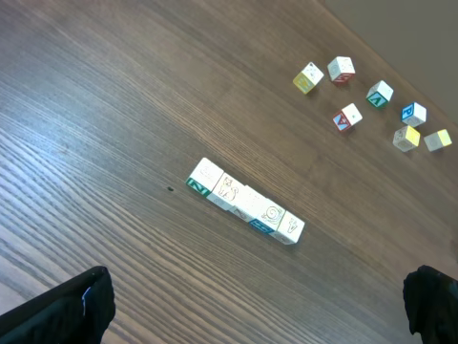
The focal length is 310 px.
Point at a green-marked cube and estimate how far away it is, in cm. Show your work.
Position in the image: (380, 92)
Edges: (371, 103), (389, 86)
Apparent size = √((389 − 371)² + (103 − 86)²) = 25 px
True size ≈ 4.1 cm
Depth = focal length × true size ÷ apparent size = 310 × 4.1 ÷ 25 = 50.8 cm
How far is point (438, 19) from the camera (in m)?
0.508
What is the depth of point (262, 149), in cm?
42.8
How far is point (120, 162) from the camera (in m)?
0.345
